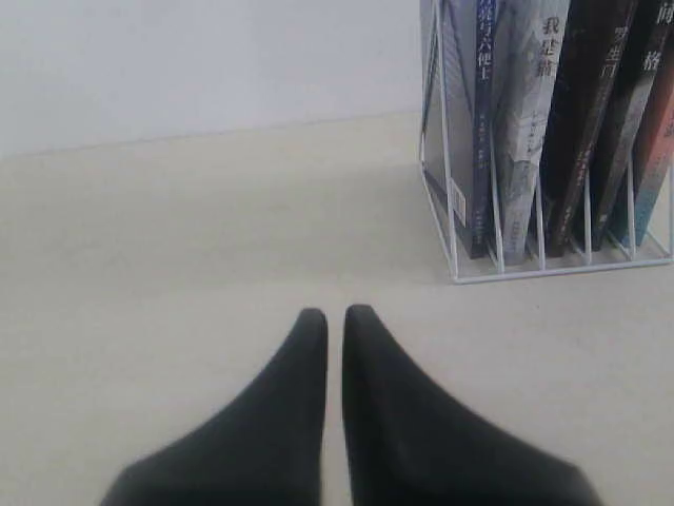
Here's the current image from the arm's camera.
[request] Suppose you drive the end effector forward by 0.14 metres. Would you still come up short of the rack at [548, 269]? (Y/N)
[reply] Y
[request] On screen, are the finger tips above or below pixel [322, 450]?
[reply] The finger tips appear above pixel [322, 450] in the picture.
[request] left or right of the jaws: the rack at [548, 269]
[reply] Going by the photo, right.
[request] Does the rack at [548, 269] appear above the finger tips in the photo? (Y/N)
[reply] Y.
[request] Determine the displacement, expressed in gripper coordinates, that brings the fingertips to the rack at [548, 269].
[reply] Shift 0.160 metres to the right, 0.095 metres down and 0.260 metres forward.
